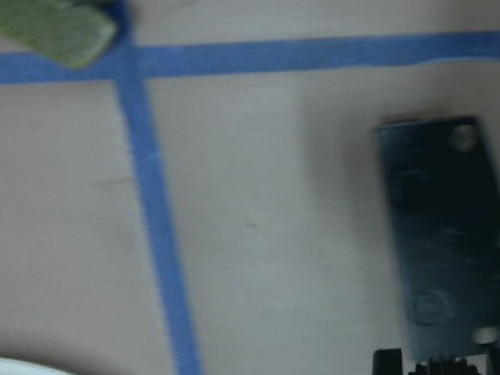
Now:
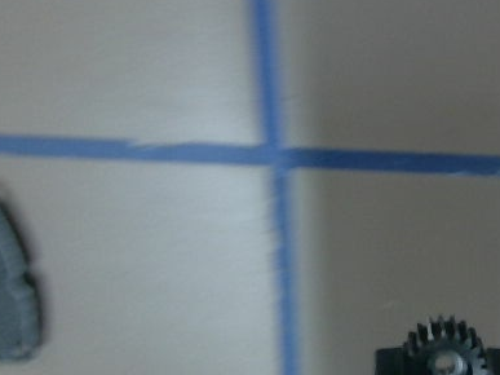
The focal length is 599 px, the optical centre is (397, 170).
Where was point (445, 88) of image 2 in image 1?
out of view
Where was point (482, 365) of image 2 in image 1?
on the gripper
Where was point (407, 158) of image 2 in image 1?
out of view
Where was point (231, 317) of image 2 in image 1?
out of view
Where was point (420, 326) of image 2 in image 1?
moved
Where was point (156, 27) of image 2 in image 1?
out of view
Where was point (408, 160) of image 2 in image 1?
out of view
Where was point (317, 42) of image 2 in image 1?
out of view
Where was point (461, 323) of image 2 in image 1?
moved
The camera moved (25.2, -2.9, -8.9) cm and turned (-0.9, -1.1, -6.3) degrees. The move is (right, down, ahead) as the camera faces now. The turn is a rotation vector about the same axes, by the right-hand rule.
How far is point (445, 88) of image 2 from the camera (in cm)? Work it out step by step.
Same point in image 1: out of view, so can't triangulate
Depth ~ 25.8 cm
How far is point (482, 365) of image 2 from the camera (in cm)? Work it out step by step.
Same point in image 1: it moves with the camera, so can't triangulate
Depth ~ 14.6 cm
